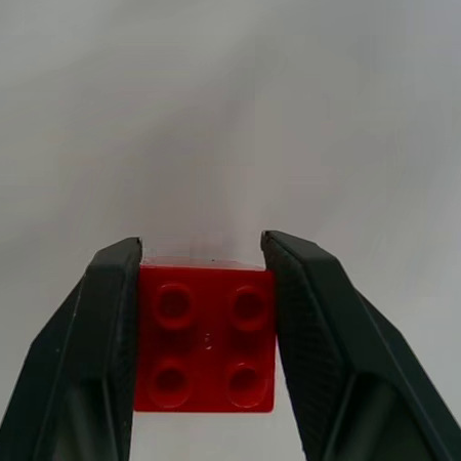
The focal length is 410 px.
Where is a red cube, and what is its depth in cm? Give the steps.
Location: (205, 339)
Endpoints: (204, 411), (207, 265)
Apparent size = sqrt((207 - 204)^2 + (411 - 265)^2) = 146 px
True size: about 3.1 cm
Distance from the camera = focal length * true size / apparent size = 410 * 3.1 / 146 = 8.7 cm
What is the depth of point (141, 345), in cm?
8.3
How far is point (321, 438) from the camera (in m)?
0.065
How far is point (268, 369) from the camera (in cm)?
8.5
